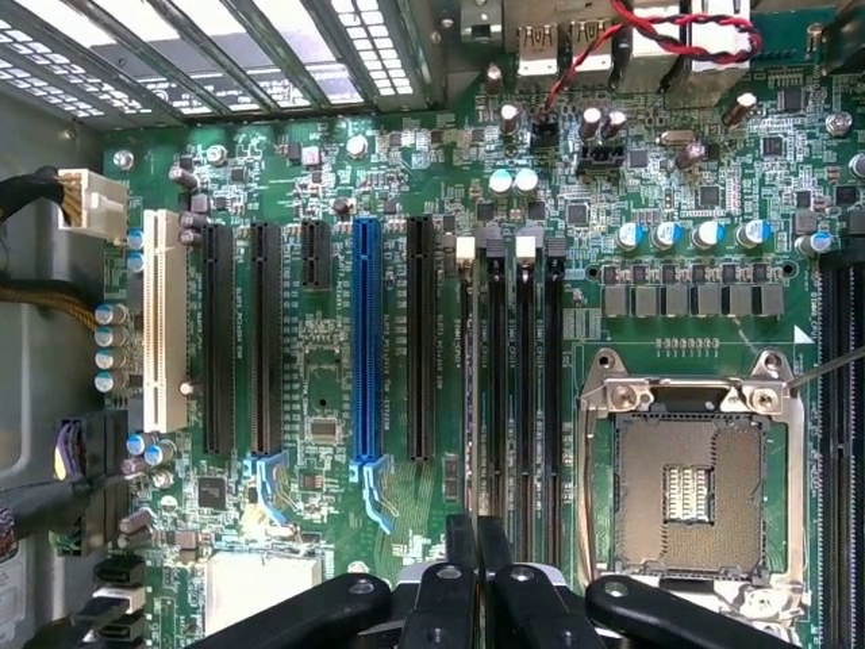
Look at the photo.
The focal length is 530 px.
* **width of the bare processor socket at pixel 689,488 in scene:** 5.0 centimetres.
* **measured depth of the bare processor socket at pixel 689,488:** 18.9 centimetres.
